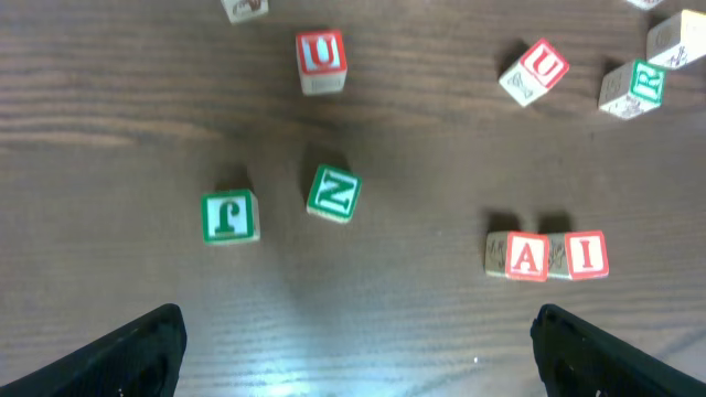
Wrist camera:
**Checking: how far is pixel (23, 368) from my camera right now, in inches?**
It's 8.6 in away.

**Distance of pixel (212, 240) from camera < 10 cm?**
No.

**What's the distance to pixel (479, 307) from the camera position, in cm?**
Maybe 26.0 cm.

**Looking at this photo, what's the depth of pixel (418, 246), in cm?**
That's 26.0 cm.

